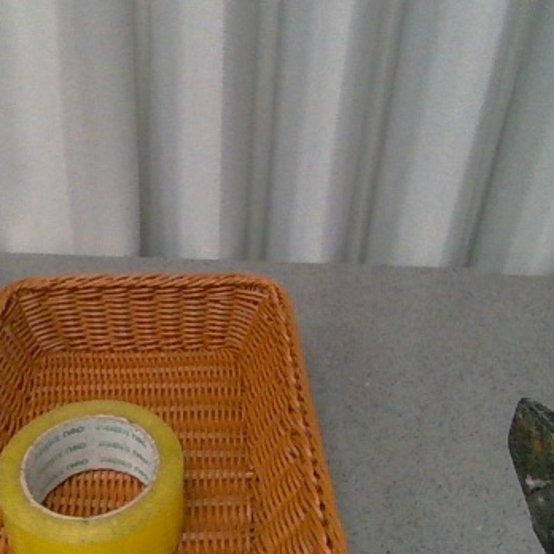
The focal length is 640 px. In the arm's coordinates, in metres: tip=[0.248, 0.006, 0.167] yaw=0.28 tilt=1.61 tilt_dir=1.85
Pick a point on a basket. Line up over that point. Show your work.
Basket: pixel (295, 472)
Where the gripper would land: below the image
Offset right in the image: about 0.052 m
Offset up in the image: about 0.207 m
Image right, in the arm's axes = (cos(yaw), sin(yaw)) = (cos(0.28), sin(0.28)) = (0.961, 0.276)
Image up, in the arm's axes = (-sin(yaw), cos(yaw)) = (-0.276, 0.961)
Move = offset right * image right + offset up * image up = 0.052 * (0.961, 0.276) + 0.207 * (-0.276, 0.961) = (-0.007, 0.213) m
Goal = tip + move = (0.248, 0.006) + (-0.007, 0.213) = (0.241, 0.219) m
Length of the move = sqrt((-0.007)^2 + 0.213^2) = 0.213 m
Lined up to begin with (within 0.02 m)? 0.213 >= 0.02, so no
